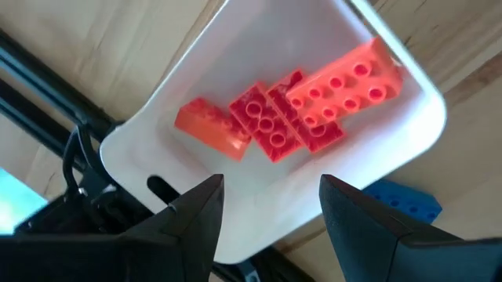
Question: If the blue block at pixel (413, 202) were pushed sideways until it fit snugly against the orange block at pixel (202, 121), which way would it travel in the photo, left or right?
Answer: Left

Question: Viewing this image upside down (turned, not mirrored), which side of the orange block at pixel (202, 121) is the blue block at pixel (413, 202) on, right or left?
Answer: Left

